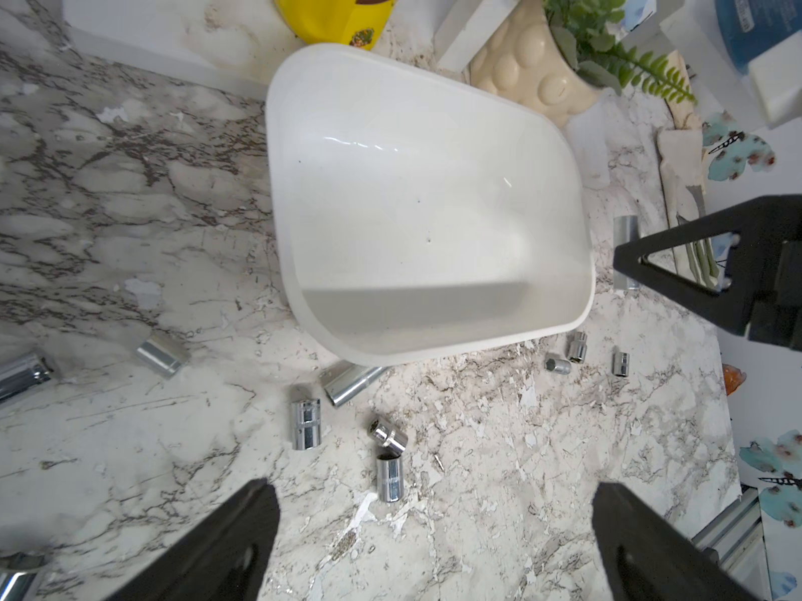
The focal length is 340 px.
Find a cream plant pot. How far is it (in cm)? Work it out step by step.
Position in the image: (520, 67)
Endpoints: (494, 32), (585, 110)
Size in pixels = √((585 − 494)² + (110 − 32)²) = 120 px
Actual size ≈ 9.2 cm
Depth = focal length × actual size / size in pixels = 340 × 9.2 / 120 = 26.1 cm
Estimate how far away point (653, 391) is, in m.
0.448
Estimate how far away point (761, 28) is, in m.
0.224
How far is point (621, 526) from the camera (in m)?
0.081
